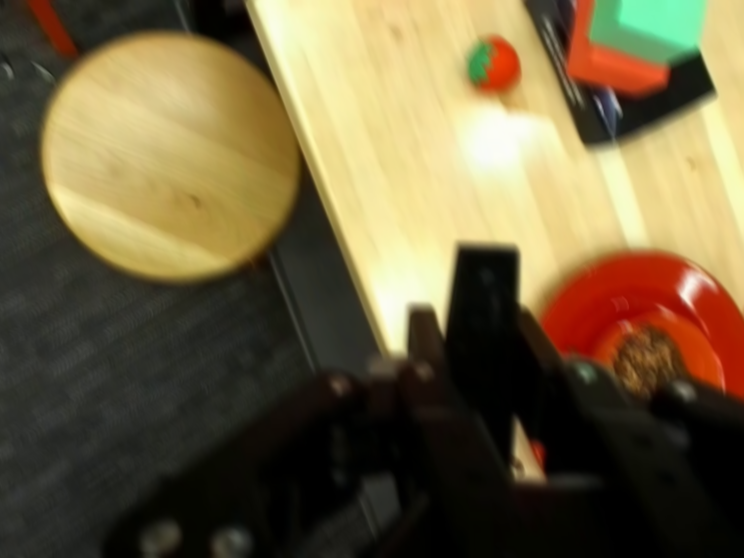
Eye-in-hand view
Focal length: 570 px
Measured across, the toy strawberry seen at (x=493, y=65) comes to 0.046 m.
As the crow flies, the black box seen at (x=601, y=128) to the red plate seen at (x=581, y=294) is 0.154 m.
